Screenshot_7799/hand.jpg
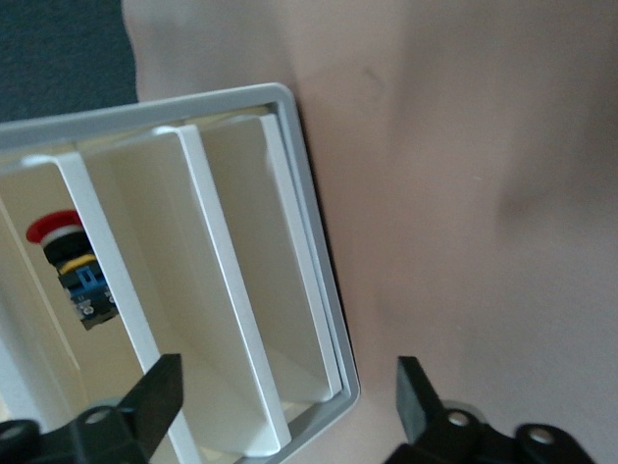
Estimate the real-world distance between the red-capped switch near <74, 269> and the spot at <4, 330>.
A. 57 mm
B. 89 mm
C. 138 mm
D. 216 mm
A. 57 mm
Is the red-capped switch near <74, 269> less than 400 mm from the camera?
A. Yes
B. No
A. Yes
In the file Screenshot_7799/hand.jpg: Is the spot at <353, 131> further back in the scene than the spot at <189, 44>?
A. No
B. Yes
A. No
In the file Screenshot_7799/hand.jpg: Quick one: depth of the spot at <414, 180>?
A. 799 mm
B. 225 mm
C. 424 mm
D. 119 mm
B. 225 mm
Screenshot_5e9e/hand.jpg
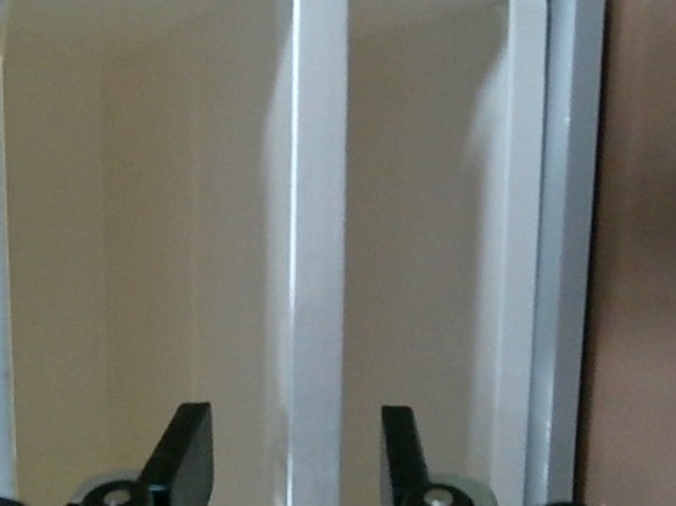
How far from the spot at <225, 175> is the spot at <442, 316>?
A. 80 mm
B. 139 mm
A. 80 mm
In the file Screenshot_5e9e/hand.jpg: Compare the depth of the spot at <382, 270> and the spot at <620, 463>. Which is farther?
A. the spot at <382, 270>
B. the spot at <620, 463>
A. the spot at <382, 270>
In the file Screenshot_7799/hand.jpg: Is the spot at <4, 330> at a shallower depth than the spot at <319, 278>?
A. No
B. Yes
B. Yes
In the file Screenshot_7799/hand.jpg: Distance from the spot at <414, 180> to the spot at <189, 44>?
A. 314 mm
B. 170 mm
A. 314 mm
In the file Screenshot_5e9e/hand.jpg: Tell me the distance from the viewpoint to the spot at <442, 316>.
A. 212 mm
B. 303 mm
A. 212 mm
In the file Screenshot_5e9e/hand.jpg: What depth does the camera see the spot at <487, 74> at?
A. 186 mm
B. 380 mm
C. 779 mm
A. 186 mm
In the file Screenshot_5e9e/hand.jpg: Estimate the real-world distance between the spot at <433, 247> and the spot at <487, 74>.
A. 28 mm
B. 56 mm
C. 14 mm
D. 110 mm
B. 56 mm
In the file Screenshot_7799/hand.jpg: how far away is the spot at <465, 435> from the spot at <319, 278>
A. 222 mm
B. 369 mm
A. 222 mm
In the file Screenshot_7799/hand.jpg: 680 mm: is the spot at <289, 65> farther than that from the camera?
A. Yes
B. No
B. No
